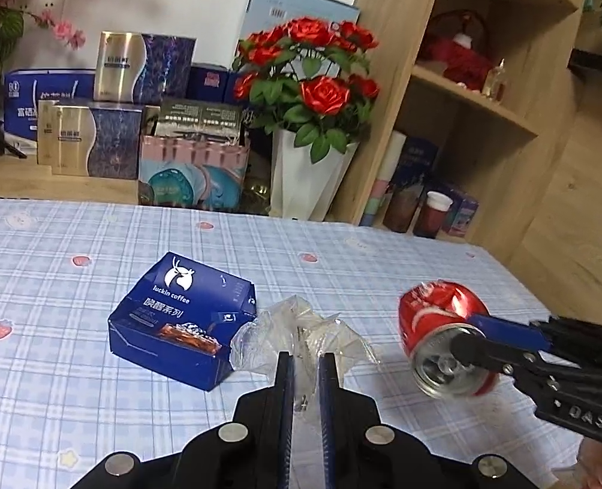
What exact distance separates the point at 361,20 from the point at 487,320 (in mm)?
840

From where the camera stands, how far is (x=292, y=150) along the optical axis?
684mm

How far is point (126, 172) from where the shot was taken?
0.747 metres

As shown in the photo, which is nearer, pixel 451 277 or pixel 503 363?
pixel 503 363

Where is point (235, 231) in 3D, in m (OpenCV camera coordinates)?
(-0.111, -0.022, 0.617)

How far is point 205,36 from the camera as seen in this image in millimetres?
813

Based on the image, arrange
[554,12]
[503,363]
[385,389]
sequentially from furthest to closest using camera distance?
[554,12] → [385,389] → [503,363]

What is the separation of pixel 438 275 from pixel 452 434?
38.1 centimetres

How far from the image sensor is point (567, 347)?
190 mm

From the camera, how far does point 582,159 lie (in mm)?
732

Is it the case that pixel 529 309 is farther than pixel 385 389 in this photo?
Yes

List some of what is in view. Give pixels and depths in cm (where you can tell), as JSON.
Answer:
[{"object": "can", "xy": [445, 343], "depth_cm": 20.5}, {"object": "checked tablecloth", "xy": [7, 349], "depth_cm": 28.1}, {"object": "crumpled clear plastic wrapper", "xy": [307, 334]}, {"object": "blue coffee box", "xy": [187, 325], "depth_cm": 37.9}]

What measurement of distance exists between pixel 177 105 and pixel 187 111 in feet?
0.097

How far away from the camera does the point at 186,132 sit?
2.333ft

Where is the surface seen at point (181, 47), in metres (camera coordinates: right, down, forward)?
(-0.252, -0.422, 0.675)

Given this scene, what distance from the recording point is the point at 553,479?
1.011ft

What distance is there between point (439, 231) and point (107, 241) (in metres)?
0.822

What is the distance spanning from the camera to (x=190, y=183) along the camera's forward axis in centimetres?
64.4
